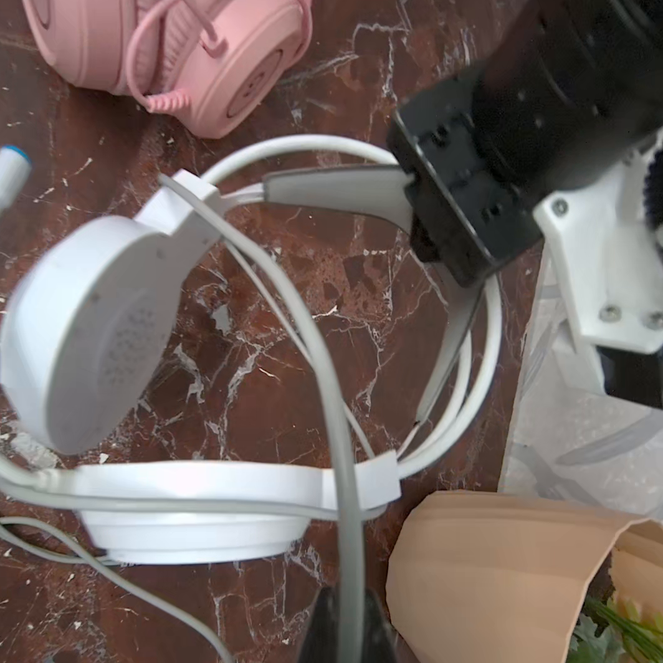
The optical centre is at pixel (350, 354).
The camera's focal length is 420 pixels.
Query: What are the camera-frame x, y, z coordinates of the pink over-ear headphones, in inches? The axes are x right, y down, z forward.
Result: (-3.1, -6.2, 8.9)
